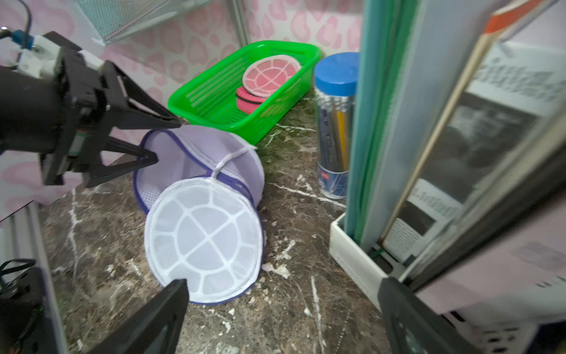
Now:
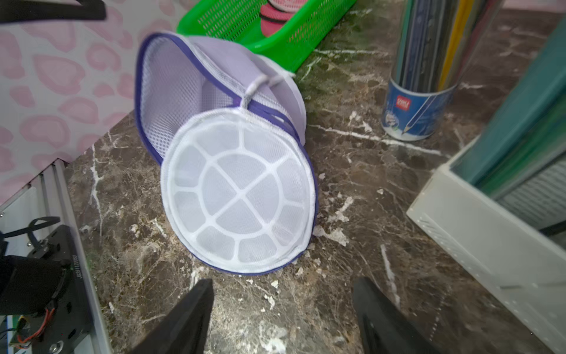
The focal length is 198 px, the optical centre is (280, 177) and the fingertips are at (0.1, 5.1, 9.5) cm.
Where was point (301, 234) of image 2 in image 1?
[252, 269]
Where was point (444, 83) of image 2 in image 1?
[344, 167]
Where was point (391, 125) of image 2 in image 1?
[322, 187]
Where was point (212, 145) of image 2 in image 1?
[189, 201]
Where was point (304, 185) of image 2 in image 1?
[255, 231]
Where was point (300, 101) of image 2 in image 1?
[260, 166]
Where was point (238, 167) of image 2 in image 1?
[207, 217]
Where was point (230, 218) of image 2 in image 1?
[198, 257]
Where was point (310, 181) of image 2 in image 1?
[259, 228]
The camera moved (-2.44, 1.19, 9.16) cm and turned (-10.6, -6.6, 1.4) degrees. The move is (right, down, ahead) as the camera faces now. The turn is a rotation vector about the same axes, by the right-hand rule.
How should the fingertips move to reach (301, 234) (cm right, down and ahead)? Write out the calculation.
In image 1: (252, 269)
Lens distortion: small
Corrected for the turn = (252, 269) rotated by (10.6, 6.6, -1.4) degrees = (278, 227)
Disparity in x = 278 - 301 = -23 px
Pixels from centre = 278 - 280 = -2 px
Depth = (focal length · move right - pixels from centre · move ahead) / disparity = (198 · (-2.44) - (-2) · 9.16) / (-23) = (-483.12 - (-18.32)) / (-23) = -464.8 / (-23) = 20.2 cm
Right of the camera ≈ 2.1 cm
Down from the camera ≈ 5.4 cm
Offset = (right, down, depth) - fingertips = (2.1, 5.4, 20.2) - (0.1, 5.1, 9.5) = (2.0, 0.3, 10.7) cm
Between the fingers? no
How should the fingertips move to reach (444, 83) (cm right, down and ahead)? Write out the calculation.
In image 1: (344, 167)
Lens distortion: small
Corrected for the turn = (344, 167) rotated by (10.6, 6.6, -1.4) degrees = (372, 126)
Disparity in x = 372 - 444 = -72 px
Pixels from centre = 372 - 280 = 92 px
Depth = (focal length · move right - pixels from centre · move ahead) / disparity = (198 · (-2.44) - 92 · 9.16) / (-72) = (-483.12 - 842.72) / (-72) = -1325.84 / (-72) = 18.4 cm
Right of the camera ≈ 15.2 cm
Down from the camera ≈ -8.2 cm
Offset = (right, down, depth) - fingertips = (15.2, -8.2, 18.4) - (0.1, 5.1, 9.5) = (15.1, -13.3, 8.9) cm
Between the fingers? no
